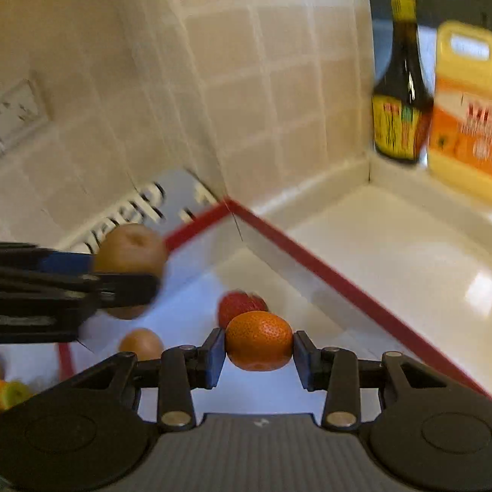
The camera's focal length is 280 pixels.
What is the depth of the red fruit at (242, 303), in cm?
25.0
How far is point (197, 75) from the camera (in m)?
0.209
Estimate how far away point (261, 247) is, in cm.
28.2
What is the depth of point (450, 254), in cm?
30.0
